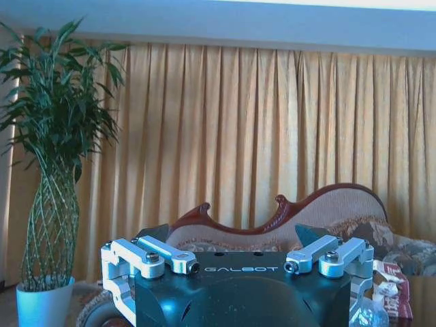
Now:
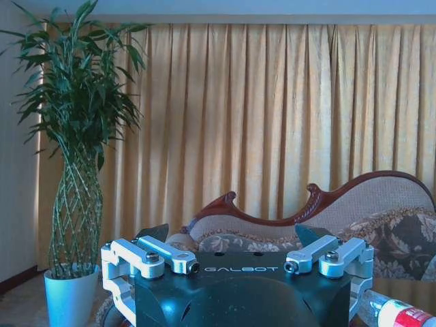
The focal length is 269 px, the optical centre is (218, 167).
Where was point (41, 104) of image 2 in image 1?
[19, 117]
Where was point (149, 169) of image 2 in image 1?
[126, 181]
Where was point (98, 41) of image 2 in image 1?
[78, 58]
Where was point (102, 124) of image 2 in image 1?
[81, 137]
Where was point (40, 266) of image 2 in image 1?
[8, 281]
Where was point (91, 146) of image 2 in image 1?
[69, 158]
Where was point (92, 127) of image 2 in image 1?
[71, 140]
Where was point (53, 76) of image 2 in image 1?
[32, 90]
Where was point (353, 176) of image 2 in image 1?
[318, 188]
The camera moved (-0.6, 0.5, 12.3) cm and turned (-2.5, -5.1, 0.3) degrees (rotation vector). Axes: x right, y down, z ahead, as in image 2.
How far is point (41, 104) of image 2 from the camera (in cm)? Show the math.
Same point in image 1: (19, 117)
Lens distortion: small
Without the rotation = (19, 117) rotated by (2.5, 5.1, -0.3) degrees = (52, 109)
Disparity in x = 52 - 41 = 11 px
Pixels from centre = 52 - 218 = -166 px
Depth = (focal length * move right - pixels from centre * move ahead) / disparity = (269 * (-0.6) - (-166) * 12.3) / 11 = (-161.4 - (-2041.8)) / 11 = 1880.4 / 11 = 170.9 cm
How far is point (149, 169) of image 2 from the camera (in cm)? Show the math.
Same point in image 1: (126, 181)
Lens distortion: small
Without the rotation = (126, 181) rotated by (2.5, 5.1, -0.3) degrees = (152, 169)
Disparity in x = 152 - 149 = 3 px, too small to triangulate
Depth by eye ≈ 244.2 cm
